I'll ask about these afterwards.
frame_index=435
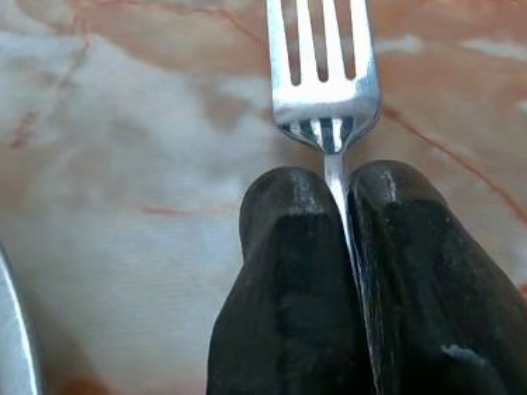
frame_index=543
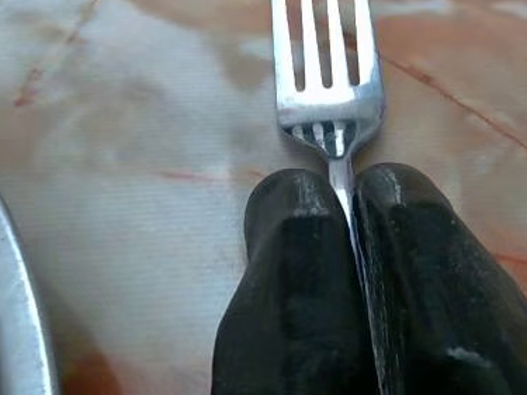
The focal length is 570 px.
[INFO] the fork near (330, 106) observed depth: 12.9 centimeters
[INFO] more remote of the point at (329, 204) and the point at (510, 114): the point at (510, 114)
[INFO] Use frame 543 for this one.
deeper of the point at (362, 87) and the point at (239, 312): the point at (362, 87)
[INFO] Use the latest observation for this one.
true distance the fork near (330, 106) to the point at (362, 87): 1.0 centimeters
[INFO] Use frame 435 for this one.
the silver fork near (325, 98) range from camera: 13.3 centimeters
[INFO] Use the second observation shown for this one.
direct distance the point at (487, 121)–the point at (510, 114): 0.7 centimeters
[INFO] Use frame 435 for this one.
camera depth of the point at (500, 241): 12.6 centimeters
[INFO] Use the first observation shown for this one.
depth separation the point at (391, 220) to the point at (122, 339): 3.2 centimeters
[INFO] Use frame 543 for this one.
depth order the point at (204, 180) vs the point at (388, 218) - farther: the point at (204, 180)
